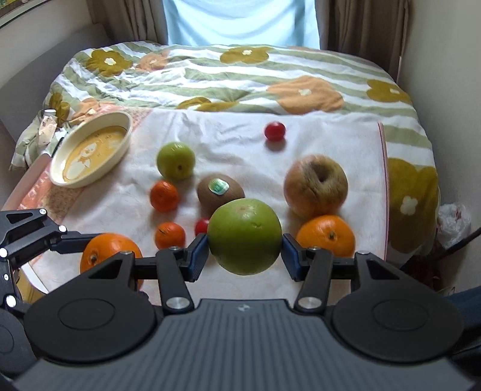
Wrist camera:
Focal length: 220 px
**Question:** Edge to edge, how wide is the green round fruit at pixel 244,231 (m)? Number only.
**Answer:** 0.042

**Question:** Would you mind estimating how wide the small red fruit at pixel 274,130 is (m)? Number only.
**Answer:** 0.032

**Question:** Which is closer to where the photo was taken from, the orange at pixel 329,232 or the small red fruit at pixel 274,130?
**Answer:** orange

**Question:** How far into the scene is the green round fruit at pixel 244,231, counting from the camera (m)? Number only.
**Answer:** 0.117

